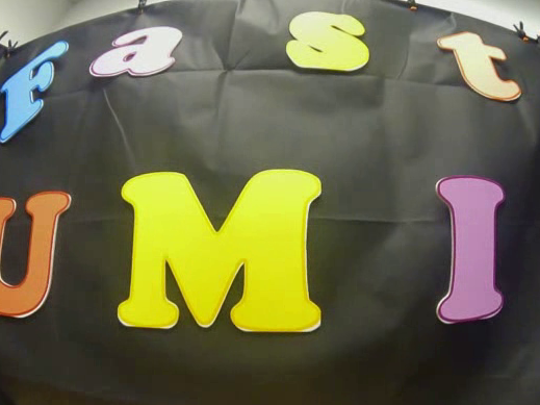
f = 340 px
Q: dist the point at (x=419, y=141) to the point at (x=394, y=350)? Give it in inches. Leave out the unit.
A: 18.3
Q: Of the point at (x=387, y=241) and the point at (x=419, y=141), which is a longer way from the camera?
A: point at (x=419, y=141)
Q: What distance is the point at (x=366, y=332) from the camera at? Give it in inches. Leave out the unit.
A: 19.3
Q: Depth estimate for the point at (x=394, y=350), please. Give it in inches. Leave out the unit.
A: 19.0
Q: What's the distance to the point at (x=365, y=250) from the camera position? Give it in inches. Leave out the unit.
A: 21.0
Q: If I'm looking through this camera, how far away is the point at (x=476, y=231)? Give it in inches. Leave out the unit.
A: 21.2
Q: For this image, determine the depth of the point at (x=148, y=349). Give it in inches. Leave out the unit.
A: 19.4
